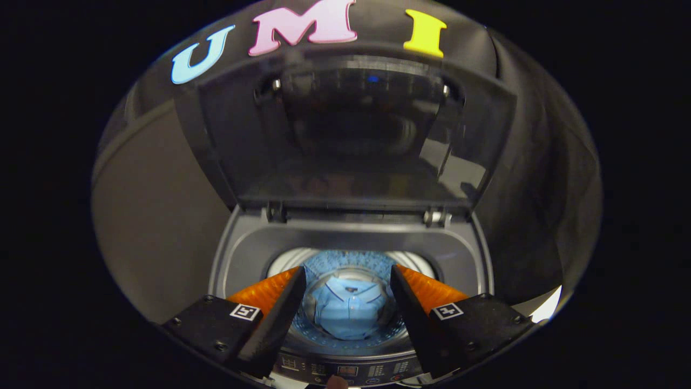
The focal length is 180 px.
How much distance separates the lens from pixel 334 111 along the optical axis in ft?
0.463

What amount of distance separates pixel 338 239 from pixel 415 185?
0.131 meters

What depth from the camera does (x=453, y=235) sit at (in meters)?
0.217

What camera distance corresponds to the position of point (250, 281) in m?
0.217

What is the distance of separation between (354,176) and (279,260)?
0.204m

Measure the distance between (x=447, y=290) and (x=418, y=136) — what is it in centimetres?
15.8

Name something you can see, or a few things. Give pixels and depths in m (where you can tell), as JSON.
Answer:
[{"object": "washing machine", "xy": [242, 254], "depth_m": 0.213}, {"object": "light blue collared shirt", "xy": [347, 310]}, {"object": "drum", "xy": [345, 264]}, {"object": "lid", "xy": [351, 130], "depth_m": 0.156}]

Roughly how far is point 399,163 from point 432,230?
0.392 ft

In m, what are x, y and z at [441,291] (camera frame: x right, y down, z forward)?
(0.062, 0.069, 0.093)

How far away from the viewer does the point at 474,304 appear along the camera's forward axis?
0.061 meters

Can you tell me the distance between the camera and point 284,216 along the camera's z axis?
0.766 ft

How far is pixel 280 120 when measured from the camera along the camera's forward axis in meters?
0.148

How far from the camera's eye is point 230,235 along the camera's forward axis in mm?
214

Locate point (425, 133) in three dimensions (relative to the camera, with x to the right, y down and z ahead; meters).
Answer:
(0.076, -0.078, 0.152)

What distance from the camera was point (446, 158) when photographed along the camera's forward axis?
17.3 cm

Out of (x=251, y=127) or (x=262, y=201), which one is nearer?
(x=251, y=127)

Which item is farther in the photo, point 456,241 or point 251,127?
point 456,241

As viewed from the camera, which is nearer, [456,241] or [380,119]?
[380,119]
